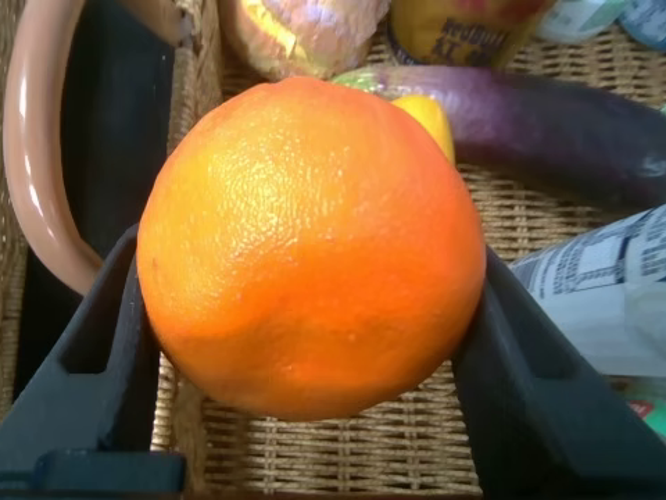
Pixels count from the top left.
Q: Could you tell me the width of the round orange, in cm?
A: 6.7 cm
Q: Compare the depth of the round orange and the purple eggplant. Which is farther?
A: The purple eggplant
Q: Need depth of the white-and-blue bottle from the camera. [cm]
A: 12.2 cm
